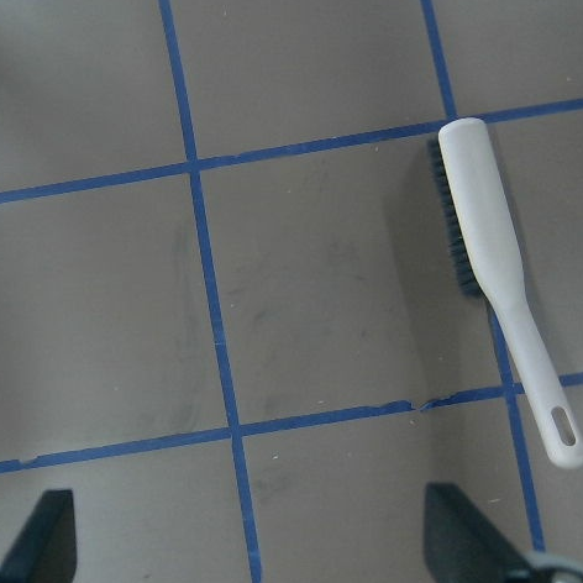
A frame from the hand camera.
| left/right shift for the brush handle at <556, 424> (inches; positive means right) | 10 |
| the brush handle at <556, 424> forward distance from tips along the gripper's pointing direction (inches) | 10 |
